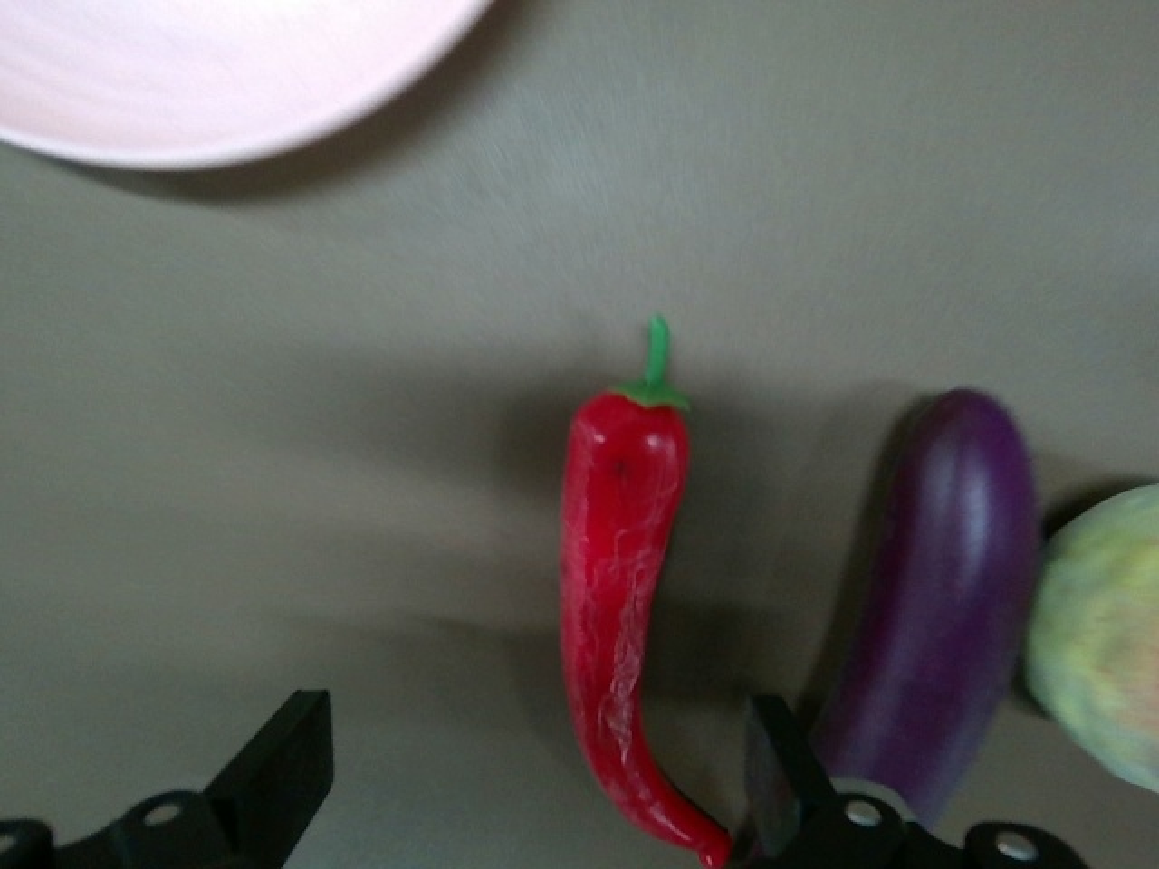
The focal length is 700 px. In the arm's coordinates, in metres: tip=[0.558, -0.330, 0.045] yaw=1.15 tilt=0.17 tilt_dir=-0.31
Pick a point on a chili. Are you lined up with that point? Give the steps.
Chili: at (620, 598)
Where the gripper would land: (547, 605)
Error right in the image ≈ 0.021 m
Error up in the image ≈ 0.017 m
Image right, in the arm's axes = (cos(yaw), sin(yaw)) = (cos(1.15), sin(1.15)) = (0.408, 0.913)
Image up, in the arm's axes = (-sin(yaw), cos(yaw)) = (-0.913, 0.408)
Move = error right * image right + error up * image up = 0.021 * (0.408, 0.913) + 0.017 * (-0.913, 0.408) = (-0.007, 0.026) m
New position = tip + move = (0.558, -0.330) + (-0.007, 0.026) = (0.551, -0.304) m
Distance to move = sqrt((-0.007)^2 + 0.026^2) = 0.027 m
Lined up (within 0.02 m)? 0.027 >= 0.02, so no
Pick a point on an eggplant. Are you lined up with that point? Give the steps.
Eggplant: at (942, 598)
Where the gripper would land: (547, 605)
Error right in the image ≈ 0.104 m
Error up in the image ≈ 0.016 m
Image right, in the arm's axes = (cos(yaw), sin(yaw)) = (cos(1.15), sin(1.15)) = (0.408, 0.913)
Image up, in the arm's axes = (-sin(yaw), cos(yaw)) = (-0.913, 0.408)
Move = error right * image right + error up * image up = 0.104 * (0.408, 0.913) + 0.016 * (-0.913, 0.408) = (0.028, 0.101) m
New position = tip + move = (0.558, -0.330) + (0.028, 0.101) = (0.586, -0.229) m
Distance to move = sqrt(0.028^2 + 0.101^2) = 0.105 m
Lined up (within 0.02 m)? 0.105 >= 0.02, so no
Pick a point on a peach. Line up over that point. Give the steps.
Peach: at (1105, 634)
Where the gripper would land: (547, 605)
Error right in the image ≈ 0.139 m
Error up in the image ≈ 0.010 m (as if seen from straight overhead; perspective puts the point's pixel below the landing spot)
Image right, in the arm's axes = (cos(yaw), sin(yaw)) = (cos(1.15), sin(1.15)) = (0.408, 0.913)
Image up, in the arm's axes = (-sin(yaw), cos(yaw)) = (-0.913, 0.408)
Move = error right * image right + error up * image up = 0.139 * (0.408, 0.913) + 0.010 * (-0.913, 0.408) = (0.048, 0.131) m
New position = tip + move = (0.558, -0.330) + (0.048, 0.131) = (0.606, -0.199) m
Distance to move = sqrt(0.048^2 + 0.131^2) = 0.140 m
Lined up already (within 0.02 m)? 0.140 >= 0.02, so no
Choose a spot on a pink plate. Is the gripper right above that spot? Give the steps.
Pink plate: at (200, 73)
Where the gripper would land: (547, 605)
Error right in the image ≈ -0.079 m
Error up in the image ≈ 0.149 m
Image right, in the arm's axes = (cos(yaw), sin(yaw)) = (cos(1.15), sin(1.15)) = (0.408, 0.913)
Image up, in the arm's axes = (-sin(yaw), cos(yaw)) = (-0.913, 0.408)
Move = error right * image right + error up * image up = -0.079 * (0.408, 0.913) + 0.149 * (-0.913, 0.408) = (-0.168, -0.011) m
New position = tip + move = (0.558, -0.330) + (-0.168, -0.011) = (0.390, -0.341) m
Distance to move = sqrt((-0.168)^2 + (-0.011)^2) = 0.168 m
Lined up (within 0.02 m)? 0.168 >= 0.02, so no
